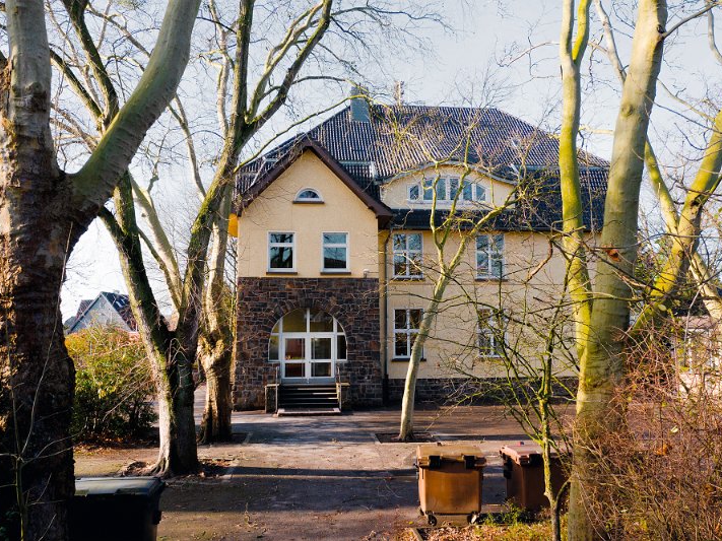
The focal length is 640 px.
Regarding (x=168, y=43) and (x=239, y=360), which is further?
(x=239, y=360)

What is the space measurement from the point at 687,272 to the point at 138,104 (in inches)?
202

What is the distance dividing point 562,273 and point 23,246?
21244mm

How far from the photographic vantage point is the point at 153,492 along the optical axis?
6.24 meters

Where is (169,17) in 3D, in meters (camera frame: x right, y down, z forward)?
(-1.82, -2.39, 6.08)

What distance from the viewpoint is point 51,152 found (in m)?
5.51

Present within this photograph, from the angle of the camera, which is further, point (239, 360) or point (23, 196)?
point (239, 360)

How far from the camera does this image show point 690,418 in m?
4.23

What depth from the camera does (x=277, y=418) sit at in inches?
785

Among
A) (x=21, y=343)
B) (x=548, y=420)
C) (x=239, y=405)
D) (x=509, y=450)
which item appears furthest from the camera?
(x=239, y=405)

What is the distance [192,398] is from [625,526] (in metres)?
8.49

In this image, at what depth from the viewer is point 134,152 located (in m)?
5.90

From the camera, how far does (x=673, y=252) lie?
5.26 meters

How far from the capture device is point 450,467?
8.24m

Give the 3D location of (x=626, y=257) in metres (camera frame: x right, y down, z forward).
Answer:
(2.27, -0.11, 5.41)

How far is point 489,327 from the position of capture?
19.8 ft

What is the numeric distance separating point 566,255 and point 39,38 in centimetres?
483

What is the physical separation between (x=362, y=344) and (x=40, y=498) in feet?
57.1

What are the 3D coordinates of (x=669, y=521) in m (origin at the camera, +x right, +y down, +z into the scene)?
(2.01, 1.63, 4.11)

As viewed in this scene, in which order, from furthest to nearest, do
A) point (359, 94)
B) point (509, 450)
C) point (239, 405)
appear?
1. point (239, 405)
2. point (359, 94)
3. point (509, 450)

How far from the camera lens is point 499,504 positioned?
9139 millimetres

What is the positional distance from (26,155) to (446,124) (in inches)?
891

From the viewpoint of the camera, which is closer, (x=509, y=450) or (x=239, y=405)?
(x=509, y=450)
